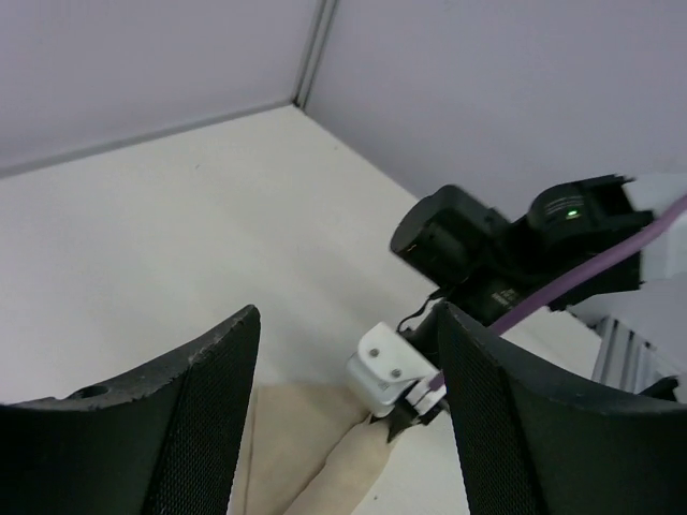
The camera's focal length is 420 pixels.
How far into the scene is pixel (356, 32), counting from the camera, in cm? 74.9 centimetres
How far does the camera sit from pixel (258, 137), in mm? 702 millimetres
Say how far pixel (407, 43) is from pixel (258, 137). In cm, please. 29.9 centimetres
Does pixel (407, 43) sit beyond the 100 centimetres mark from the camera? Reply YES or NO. NO
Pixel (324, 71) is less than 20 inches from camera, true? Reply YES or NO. NO
